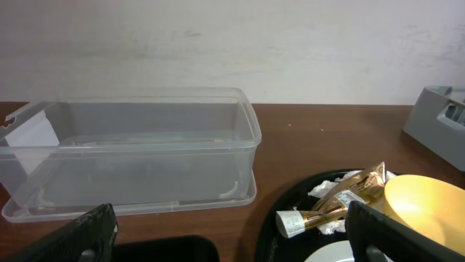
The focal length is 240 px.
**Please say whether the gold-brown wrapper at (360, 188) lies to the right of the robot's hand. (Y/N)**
Y

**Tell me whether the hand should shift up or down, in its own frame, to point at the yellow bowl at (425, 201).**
down

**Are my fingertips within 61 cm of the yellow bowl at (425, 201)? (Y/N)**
Y

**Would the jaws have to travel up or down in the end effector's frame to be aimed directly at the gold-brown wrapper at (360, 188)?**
down

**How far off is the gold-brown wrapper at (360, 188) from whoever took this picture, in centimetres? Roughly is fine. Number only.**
30

